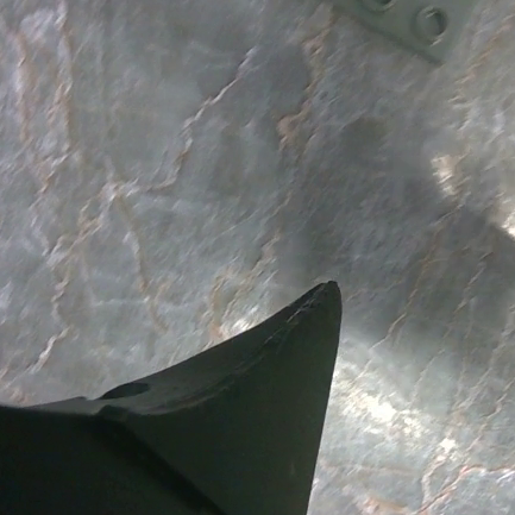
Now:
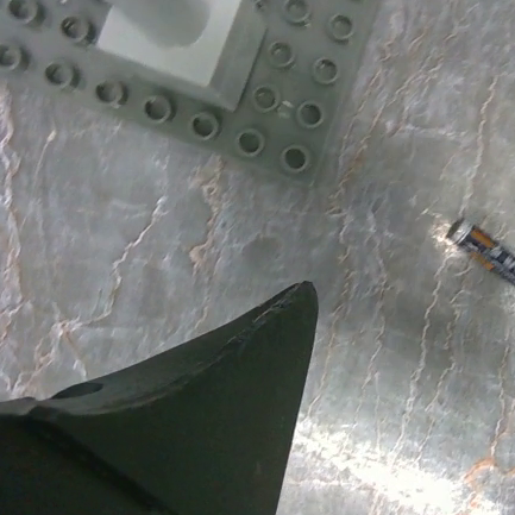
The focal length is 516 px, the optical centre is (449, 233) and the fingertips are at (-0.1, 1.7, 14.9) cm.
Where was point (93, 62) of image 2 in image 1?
out of view
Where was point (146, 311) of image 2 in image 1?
[218, 185]
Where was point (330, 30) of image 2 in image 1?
out of view
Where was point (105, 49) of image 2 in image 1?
out of view
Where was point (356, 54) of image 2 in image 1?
out of view
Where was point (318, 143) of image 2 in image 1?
[463, 8]
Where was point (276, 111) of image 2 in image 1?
out of view
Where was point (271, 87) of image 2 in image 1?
out of view
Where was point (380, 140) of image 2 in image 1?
out of view
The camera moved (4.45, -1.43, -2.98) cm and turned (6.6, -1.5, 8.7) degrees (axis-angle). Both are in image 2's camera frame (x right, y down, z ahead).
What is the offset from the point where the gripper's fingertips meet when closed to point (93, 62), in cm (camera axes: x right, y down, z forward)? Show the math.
In image 1: out of view, so can't triangulate
Estimated depth ~ 16.8 cm
Right of the camera ~ -11.8 cm
Down from the camera ~ -5.7 cm
From the fingertips = (right, down, depth) - fingertips = (-11.8, -5.7, 16.8) - (-0.1, 1.7, 14.9) = (-11.7, -7.4, 1.9) cm
If I closed now, would that point be between the fingertips? no
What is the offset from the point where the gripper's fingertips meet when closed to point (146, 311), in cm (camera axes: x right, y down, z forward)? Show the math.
In image 1: (218, 185)
Lens distortion: small
With the camera's turn undone = (218, 185) rotated by (-6.6, 1.5, -8.7) degrees = (234, 279)
Parallax in x = 234 - 146 = 88 px
Pixels from centre = 234 - 449 = -215 px
Depth = (focal length * move right - pixels from centre * move ahead) / parallax = (516 * 4.45 - (-215) * (-2.98)) / 88 = (2296.2 - 640.7) / 88 = 1655.5 / 88 = 18.8 cm
Right of the camera = (x - centre x) * depth / focal length = (146 - 449) * 18.8 / 516 = -11.0 cm
Down from the camera = (y - centre y) * depth / focal length = (311 - 233) * 18.8 / 516 = 2.8 cm
From the fingertips = (right, down, depth) - fingertips = (-11.0, 2.8, 18.8) - (-0.1, 1.7, 14.9) = (-10.9, 1.1, 3.9) cm
If I closed now, would that point be between the fingertips? no
